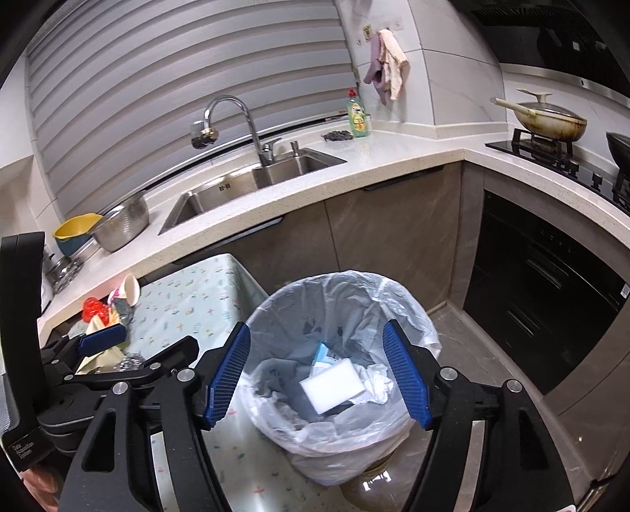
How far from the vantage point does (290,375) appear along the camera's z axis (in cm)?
43.0

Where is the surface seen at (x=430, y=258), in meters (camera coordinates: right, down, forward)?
(0.421, -0.025, 0.841)

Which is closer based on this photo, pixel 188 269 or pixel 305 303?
pixel 305 303

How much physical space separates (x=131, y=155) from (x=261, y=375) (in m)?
1.110

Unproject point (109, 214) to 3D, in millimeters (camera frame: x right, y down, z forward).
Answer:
(-788, -194, 665)

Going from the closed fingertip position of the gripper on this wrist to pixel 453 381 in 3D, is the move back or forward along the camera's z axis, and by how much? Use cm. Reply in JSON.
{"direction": "back", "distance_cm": 5.7}

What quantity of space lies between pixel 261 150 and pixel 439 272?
86.3 centimetres

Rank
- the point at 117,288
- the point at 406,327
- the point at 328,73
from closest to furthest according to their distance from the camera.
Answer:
the point at 406,327
the point at 117,288
the point at 328,73

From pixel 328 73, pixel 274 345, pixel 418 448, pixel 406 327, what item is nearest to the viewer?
pixel 406 327

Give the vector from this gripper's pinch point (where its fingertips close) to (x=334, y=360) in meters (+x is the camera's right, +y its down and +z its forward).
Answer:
(0.033, 0.150, 0.324)

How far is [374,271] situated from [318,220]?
27.8cm

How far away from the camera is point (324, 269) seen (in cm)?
69.7

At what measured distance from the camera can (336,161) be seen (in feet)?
2.260

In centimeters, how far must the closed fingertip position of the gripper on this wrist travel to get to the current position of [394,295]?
22.5

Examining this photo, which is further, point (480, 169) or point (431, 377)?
point (480, 169)

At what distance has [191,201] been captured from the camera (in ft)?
2.867

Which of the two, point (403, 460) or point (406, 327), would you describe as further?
point (403, 460)

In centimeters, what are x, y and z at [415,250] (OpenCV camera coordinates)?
(33.9, -5.0, 79.2)

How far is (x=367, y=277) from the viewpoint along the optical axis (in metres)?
0.351

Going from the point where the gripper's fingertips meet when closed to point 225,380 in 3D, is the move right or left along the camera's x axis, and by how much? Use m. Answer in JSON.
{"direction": "left", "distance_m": 0.038}

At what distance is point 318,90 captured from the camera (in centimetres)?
93.6

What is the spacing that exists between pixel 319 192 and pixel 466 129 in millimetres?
714

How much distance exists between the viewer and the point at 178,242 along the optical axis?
1.623 ft

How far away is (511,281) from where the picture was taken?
0.646 meters

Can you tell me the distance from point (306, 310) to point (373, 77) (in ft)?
3.031

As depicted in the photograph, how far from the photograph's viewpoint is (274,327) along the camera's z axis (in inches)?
14.59

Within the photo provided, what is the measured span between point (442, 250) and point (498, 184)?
0.351m
